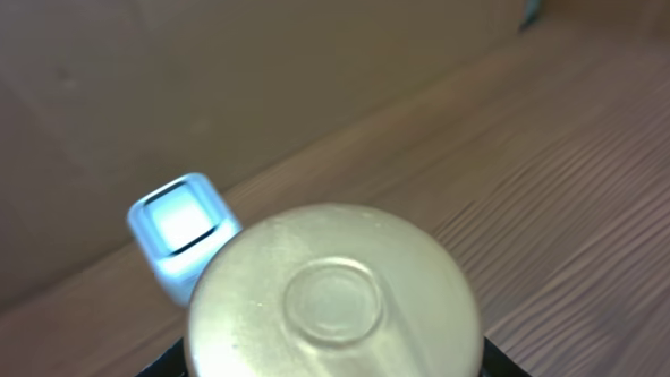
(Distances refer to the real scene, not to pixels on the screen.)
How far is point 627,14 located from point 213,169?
0.75 m

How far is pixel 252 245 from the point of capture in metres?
0.08

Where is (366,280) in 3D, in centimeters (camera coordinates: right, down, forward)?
(0.6, 1.8, 7.2)

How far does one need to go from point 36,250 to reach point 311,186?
361 millimetres

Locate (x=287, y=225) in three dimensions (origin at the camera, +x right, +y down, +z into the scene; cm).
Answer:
(-1.0, 0.8, 8.1)

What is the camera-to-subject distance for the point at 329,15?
524mm

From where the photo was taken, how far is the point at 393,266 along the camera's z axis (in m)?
0.07

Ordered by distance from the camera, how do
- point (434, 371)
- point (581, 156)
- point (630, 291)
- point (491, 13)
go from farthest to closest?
1. point (491, 13)
2. point (581, 156)
3. point (630, 291)
4. point (434, 371)

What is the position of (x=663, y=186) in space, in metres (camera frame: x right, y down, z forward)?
(0.387, -0.003, 0.433)

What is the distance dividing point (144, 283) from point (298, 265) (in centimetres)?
47.1

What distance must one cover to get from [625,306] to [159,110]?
546 millimetres

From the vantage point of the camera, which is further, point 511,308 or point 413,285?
point 511,308

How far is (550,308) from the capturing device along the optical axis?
35.4cm

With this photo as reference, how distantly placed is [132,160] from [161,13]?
185 millimetres

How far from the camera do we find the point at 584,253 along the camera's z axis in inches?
15.31

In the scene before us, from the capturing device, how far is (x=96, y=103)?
414mm

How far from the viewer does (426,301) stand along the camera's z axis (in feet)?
0.23

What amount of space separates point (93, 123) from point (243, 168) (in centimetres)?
20.8

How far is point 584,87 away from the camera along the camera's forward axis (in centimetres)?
60.0

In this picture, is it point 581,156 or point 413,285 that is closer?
point 413,285

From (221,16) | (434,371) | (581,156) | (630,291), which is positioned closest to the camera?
(434,371)

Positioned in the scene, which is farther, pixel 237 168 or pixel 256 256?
pixel 237 168

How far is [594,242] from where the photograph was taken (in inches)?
15.56
